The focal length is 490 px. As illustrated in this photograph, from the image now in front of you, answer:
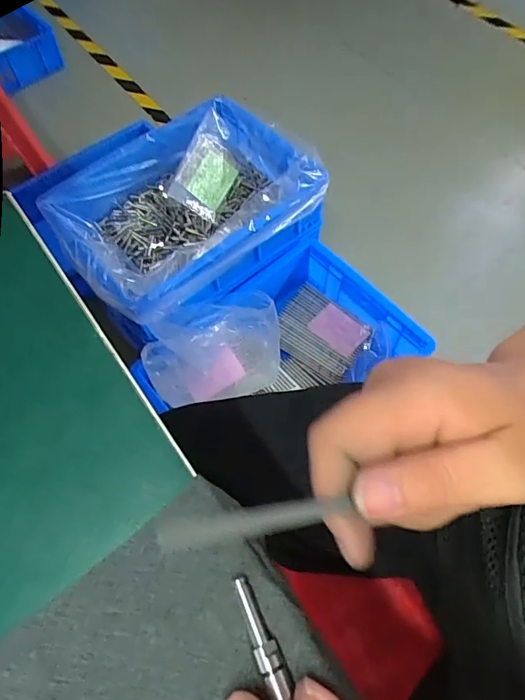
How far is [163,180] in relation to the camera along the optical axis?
89.5 cm

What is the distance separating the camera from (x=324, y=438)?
0.165 metres

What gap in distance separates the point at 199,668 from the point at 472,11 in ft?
5.778

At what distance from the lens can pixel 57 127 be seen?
1436 millimetres

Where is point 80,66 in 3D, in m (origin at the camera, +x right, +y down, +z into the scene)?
(-0.468, -0.731, 1.267)

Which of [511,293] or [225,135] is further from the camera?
[511,293]

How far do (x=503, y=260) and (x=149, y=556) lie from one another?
1381 millimetres

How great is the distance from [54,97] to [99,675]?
5.040ft

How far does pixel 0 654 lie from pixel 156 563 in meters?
0.054

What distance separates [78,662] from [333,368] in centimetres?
71.3

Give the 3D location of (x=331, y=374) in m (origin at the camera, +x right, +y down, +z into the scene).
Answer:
(0.117, 0.041, 0.838)

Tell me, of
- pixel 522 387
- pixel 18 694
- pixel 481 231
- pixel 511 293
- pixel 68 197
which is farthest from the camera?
pixel 511 293

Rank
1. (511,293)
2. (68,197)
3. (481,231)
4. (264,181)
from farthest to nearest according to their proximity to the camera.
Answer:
(511,293), (481,231), (264,181), (68,197)

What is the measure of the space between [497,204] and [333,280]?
24.14 inches

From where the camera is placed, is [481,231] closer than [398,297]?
Yes

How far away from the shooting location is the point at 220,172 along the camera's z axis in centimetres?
85.3

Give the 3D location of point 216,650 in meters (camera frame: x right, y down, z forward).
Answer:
(-0.014, 0.094, 0.153)

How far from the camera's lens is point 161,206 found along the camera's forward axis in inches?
34.36

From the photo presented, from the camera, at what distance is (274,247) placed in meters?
0.847

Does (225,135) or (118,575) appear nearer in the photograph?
(118,575)

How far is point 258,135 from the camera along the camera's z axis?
0.846m

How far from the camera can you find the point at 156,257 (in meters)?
0.841

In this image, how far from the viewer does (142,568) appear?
165mm
